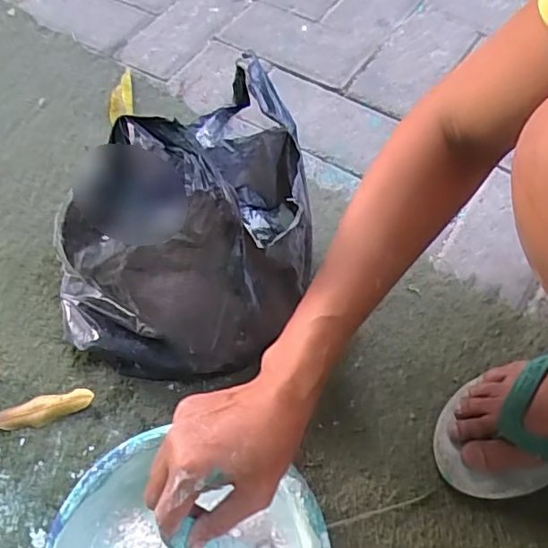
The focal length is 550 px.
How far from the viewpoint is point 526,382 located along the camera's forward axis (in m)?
0.474

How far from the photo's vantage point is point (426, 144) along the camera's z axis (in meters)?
0.333

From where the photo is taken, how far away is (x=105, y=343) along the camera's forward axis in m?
0.490

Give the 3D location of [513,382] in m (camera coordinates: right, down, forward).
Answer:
(0.209, 0.095, 0.482)

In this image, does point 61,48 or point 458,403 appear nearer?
point 458,403

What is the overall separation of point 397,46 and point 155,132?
1.669ft

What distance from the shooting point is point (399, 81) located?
2.358 feet

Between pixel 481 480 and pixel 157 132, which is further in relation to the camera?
pixel 481 480

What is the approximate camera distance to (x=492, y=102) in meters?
0.312

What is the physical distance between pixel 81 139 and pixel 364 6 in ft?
1.449

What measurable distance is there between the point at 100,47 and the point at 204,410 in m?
0.616

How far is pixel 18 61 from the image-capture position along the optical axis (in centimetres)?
74.6

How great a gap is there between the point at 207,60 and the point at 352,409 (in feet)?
1.673

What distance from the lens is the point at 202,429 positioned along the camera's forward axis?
1.139 feet

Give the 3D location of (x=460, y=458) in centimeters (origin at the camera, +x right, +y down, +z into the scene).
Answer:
(15.6, 15.4, 46.1)

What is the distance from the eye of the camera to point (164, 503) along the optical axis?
340mm

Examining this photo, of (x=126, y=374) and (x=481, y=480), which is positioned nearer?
(x=481, y=480)

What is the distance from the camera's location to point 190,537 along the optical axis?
35.6cm

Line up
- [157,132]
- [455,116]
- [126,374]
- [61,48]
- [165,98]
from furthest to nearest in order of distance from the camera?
[61,48] → [165,98] → [126,374] → [157,132] → [455,116]

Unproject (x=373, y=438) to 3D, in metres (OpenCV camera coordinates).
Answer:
(0.089, 0.146, 0.491)

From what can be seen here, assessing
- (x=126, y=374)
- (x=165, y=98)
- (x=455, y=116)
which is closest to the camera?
(x=455, y=116)

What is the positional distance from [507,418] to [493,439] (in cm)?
2.1

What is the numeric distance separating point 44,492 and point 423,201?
0.389m
